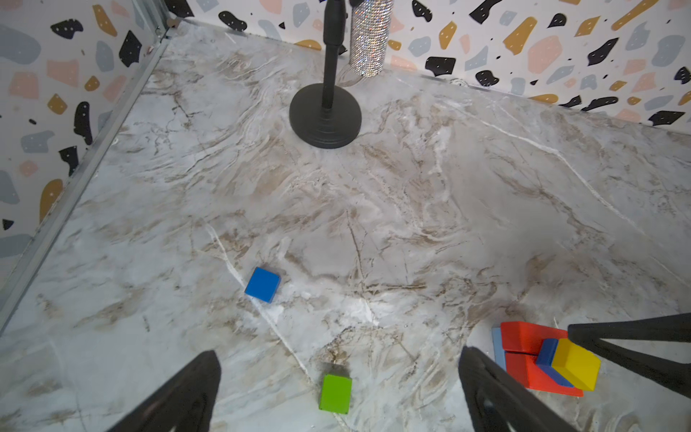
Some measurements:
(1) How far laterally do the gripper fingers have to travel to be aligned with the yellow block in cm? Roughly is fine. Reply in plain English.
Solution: Just about 22 cm right.
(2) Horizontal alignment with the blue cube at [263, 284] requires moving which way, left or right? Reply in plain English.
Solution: Left for the blue cube at [263, 284].
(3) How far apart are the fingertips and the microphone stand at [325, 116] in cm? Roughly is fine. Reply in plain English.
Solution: About 35 cm.
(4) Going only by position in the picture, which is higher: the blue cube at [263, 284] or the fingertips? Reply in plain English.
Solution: In the picture, the blue cube at [263, 284] appears higher than the fingertips.
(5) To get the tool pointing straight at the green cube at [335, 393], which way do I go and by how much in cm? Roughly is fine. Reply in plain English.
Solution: 0 cm left and 16 cm down in the end effector's frame.
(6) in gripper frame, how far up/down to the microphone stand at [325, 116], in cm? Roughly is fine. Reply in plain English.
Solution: For the arm to point straight at the microphone stand at [325, 116], its up/down shift in gripper coordinates is 6 cm up.
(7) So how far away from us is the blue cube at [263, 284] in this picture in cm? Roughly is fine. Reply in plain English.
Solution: It's about 27 cm away.
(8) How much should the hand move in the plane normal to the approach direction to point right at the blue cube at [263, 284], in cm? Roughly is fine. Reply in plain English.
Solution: The alignment correction needed for the blue cube at [263, 284] in the gripper frame is 9 cm left and 9 cm down.
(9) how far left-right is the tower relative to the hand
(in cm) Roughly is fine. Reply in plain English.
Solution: Close to 21 cm right.
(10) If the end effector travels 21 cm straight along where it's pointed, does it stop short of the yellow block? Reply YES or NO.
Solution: NO
